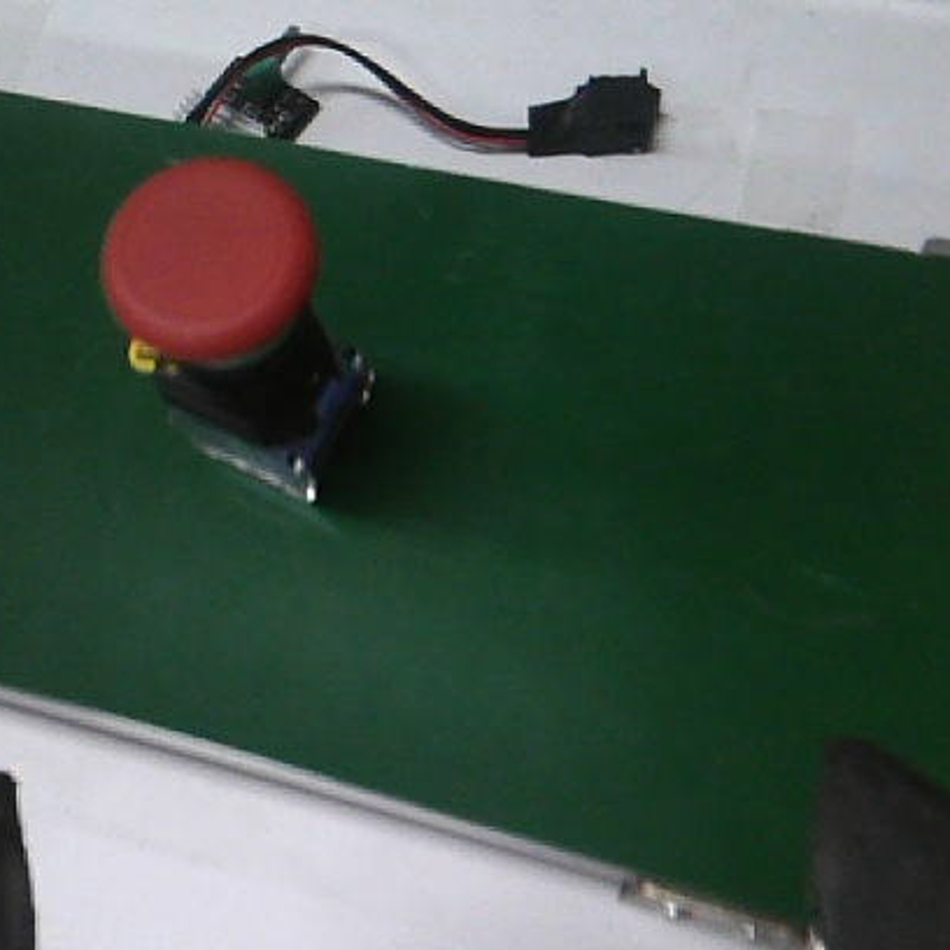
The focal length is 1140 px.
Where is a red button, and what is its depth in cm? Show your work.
Location: (210, 245)
Edges: (108, 293), (312, 226)
Span in the image = sqrt((312 - 108)^2 + (293 - 226)^2) = 215 px
Actual span: about 3.5 cm
Depth = focal length * actual span / span in the image = 1140 * 3.5 / 215 = 18.6 cm
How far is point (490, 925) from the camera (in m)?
0.295
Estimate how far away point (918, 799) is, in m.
0.097
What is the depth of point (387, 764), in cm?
24.1
